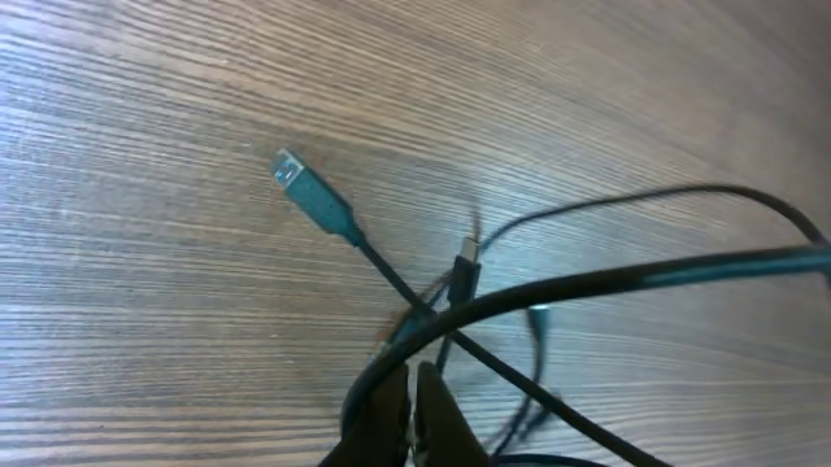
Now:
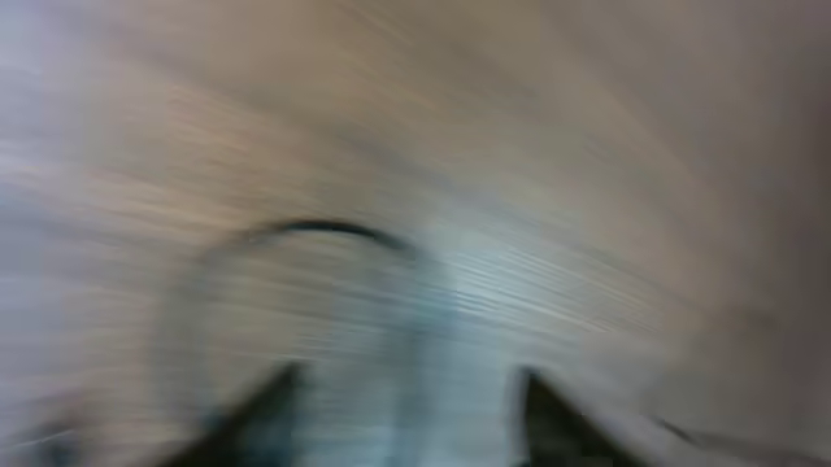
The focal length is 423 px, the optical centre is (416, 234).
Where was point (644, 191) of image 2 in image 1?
[633, 30]
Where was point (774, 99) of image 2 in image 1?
out of view
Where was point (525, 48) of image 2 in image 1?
out of view
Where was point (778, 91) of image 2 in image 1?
out of view
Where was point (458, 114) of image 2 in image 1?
out of view
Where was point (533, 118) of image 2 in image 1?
out of view
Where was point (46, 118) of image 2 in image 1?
out of view
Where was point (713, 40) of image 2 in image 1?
out of view
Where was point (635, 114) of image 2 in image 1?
out of view
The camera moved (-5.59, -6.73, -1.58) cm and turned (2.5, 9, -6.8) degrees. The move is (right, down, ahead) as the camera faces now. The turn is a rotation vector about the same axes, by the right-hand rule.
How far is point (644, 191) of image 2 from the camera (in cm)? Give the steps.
Same point in image 1: (633, 30)
Lens distortion: small
With the camera's turn undone = (633, 30) rotated by (-2.5, -9, 6.8) degrees = (571, 86)
Disparity in y = 86 − 191 = -105 px
Pixels from centre = 86 − 234 = -148 px
Depth = (focal length × move down − pixels from centre × move ahead) / disparity = (423 × (-6.73) − (-148) × (-1.58)) / (-105) = (-2846.79 − 233.84) / (-105) = -3080.63 / (-105) = 29.3 cm
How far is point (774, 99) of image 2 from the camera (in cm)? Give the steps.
Same point in image 1: out of view, so can't triangulate
Estimated depth ≈ 38.7 cm
